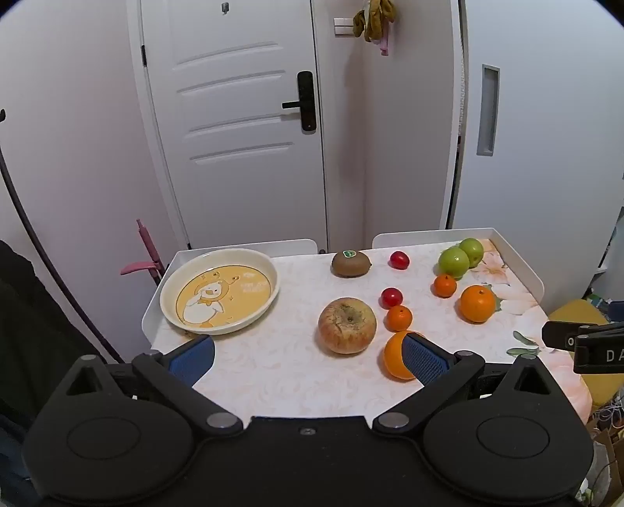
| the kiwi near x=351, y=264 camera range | 465 millimetres. |
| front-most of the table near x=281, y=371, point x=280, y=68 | The table near x=281, y=371. |
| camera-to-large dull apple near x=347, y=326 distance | 328 millimetres. |
